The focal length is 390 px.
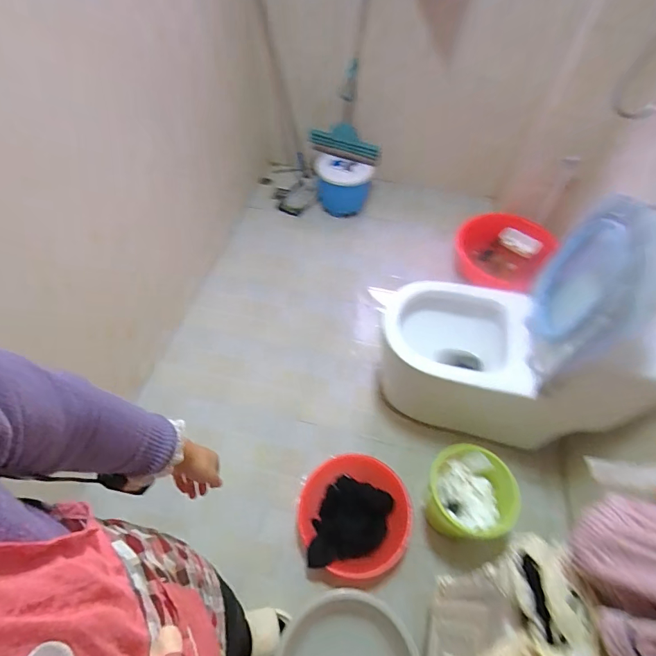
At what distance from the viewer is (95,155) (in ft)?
3.999

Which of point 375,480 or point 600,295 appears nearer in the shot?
point 600,295

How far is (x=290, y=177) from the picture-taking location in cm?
237.3

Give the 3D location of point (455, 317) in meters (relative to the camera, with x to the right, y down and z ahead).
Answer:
(0.445, -0.037, 1.369)

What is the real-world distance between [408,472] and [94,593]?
4.299 feet

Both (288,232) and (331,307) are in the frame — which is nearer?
(331,307)

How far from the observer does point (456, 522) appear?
115.2 cm

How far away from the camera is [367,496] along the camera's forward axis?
1.261 metres

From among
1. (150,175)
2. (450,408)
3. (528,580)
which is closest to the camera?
(528,580)

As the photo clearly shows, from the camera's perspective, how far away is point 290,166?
7.573ft

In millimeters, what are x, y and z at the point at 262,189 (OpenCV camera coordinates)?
(-385, -813, 2315)

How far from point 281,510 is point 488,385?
78.8 centimetres

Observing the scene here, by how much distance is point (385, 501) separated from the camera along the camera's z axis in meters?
1.246

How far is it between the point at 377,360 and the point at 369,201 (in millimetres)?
1025

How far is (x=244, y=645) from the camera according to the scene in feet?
3.483

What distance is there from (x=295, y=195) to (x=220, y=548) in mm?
1758

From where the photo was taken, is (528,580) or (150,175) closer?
(528,580)

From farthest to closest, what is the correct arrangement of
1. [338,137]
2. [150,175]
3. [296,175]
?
[296,175]
[338,137]
[150,175]

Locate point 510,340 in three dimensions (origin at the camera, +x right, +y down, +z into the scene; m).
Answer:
(0.607, 0.040, 1.310)

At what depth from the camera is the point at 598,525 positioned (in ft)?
1.590

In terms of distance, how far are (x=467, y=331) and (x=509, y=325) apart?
134 millimetres

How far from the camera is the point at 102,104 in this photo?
1126 millimetres

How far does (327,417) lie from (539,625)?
1064 mm
